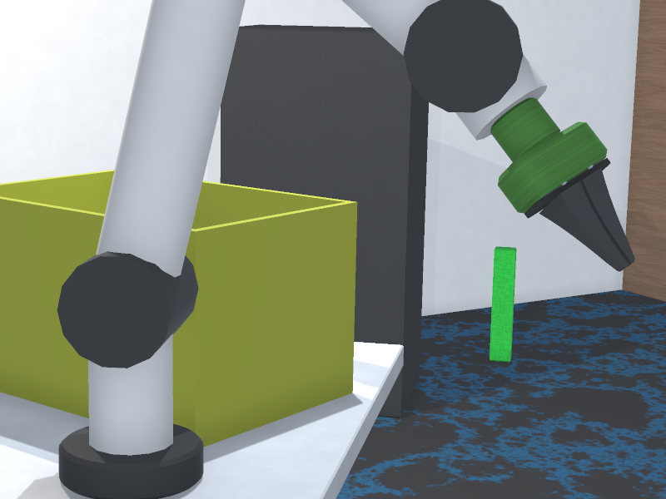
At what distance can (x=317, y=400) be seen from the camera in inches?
59.04

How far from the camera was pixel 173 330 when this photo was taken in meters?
1.213

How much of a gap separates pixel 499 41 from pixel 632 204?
4222 millimetres

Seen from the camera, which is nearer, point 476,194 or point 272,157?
point 272,157

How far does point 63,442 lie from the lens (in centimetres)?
125.9

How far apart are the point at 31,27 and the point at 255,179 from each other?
846mm

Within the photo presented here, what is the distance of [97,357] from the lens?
47.08 inches

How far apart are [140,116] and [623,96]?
422.3cm

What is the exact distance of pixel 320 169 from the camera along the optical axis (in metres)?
3.589

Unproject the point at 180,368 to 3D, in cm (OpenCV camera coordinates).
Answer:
(-15.1, 11.8, 134.6)

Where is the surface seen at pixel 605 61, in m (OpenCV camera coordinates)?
(1.018, -0.704, 5.093)

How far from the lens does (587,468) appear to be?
3318mm

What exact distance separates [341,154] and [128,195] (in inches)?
94.61

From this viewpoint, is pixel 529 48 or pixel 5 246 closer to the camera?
pixel 5 246

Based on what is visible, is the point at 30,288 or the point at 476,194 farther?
the point at 476,194

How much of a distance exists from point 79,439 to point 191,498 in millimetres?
126

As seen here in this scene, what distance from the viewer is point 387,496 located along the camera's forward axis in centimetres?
311.1

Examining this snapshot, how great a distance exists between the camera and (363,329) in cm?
364.7

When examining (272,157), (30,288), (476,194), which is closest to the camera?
(30,288)

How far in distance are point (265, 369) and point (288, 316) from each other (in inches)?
2.44

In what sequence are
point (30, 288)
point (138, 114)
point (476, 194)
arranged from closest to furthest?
1. point (138, 114)
2. point (30, 288)
3. point (476, 194)

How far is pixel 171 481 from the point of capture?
1220 millimetres

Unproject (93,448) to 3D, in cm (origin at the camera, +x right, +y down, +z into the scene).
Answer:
(-21.8, 18.2, 124.2)
